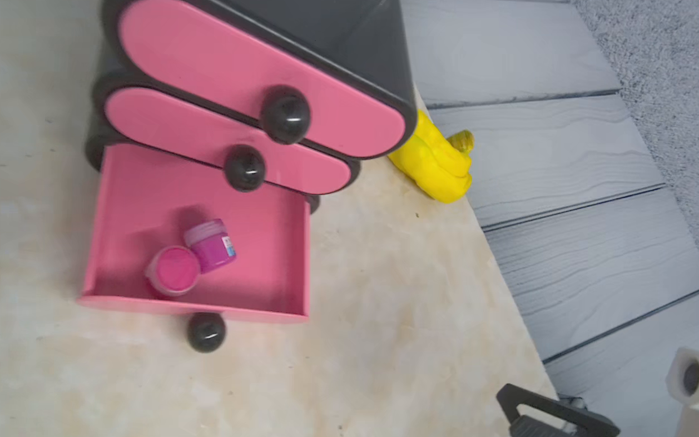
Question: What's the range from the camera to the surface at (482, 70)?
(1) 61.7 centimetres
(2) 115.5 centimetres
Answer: 1

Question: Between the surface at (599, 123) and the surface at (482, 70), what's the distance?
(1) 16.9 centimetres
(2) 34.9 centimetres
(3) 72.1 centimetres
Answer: 1

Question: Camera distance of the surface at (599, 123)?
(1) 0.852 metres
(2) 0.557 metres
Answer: 2

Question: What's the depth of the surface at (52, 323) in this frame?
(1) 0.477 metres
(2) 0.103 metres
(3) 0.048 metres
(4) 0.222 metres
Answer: 4

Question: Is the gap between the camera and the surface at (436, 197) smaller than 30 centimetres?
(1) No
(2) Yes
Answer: 1

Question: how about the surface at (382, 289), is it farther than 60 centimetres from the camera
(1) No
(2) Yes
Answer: 1

